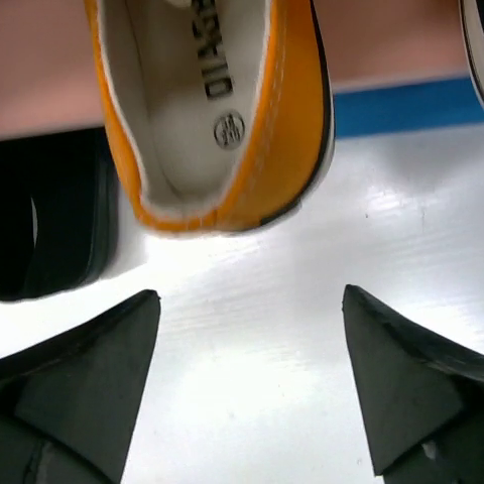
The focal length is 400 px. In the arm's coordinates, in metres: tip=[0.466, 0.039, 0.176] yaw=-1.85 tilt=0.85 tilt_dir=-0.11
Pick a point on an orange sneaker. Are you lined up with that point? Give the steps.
Orange sneaker: pixel (216, 93)
Spot straight below the gripper: (296, 263)
Gap right in the picture ≈ 0.002 m
Gap up in the picture ≈ 0.061 m
Picture right, in the arm's axes = (cos(yaw), sin(yaw)) = (cos(-1.85), sin(-1.85)) = (-0.276, -0.961)
Picture up, in the arm's axes = (-sin(yaw), cos(yaw)) = (0.961, -0.276)
Move = gap right · picture right + gap up · picture up = 0.002 · (-0.276, -0.961) + 0.061 · (0.961, -0.276) = (0.058, -0.019) m
New position = tip + move = (0.466, 0.039) + (0.058, -0.019) = (0.524, 0.020) m
Distance to move = √(0.058² + (-0.019)²) = 0.061 m
Lined up (within 0.02 m)? 0.061 ≥ 0.02, so no
